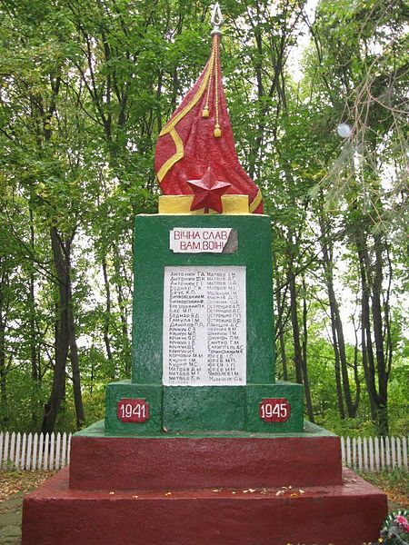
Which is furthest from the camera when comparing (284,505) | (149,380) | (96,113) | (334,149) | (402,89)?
(96,113)

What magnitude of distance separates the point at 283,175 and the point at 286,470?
9079 mm

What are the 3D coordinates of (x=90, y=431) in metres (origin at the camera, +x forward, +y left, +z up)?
(5.12, 1.03, -1.44)

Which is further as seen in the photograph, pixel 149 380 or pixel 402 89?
pixel 402 89

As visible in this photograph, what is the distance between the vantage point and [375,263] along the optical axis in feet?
38.8

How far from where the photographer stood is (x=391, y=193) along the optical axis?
22.1ft

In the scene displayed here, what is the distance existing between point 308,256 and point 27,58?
882 centimetres

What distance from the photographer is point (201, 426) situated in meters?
5.18

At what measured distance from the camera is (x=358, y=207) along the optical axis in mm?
11289

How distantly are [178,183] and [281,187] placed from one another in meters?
6.80

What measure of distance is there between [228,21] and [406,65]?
6.60 metres

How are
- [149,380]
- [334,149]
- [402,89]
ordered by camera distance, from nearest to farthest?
1. [149,380]
2. [402,89]
3. [334,149]

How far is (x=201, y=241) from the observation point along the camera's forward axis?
5527mm

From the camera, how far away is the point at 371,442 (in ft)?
35.0

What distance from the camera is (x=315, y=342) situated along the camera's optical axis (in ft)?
75.7

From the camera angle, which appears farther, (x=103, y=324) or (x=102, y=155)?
(x=103, y=324)

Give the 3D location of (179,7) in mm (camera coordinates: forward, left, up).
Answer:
(13742, 607, 6433)

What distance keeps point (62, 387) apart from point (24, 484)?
444 centimetres

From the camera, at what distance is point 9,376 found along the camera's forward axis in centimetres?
1597

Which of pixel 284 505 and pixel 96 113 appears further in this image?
pixel 96 113

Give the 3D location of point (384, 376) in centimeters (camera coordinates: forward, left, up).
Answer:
(1460, -465, -268)

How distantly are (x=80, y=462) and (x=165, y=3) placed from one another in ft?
38.7

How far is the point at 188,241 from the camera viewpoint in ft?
18.2
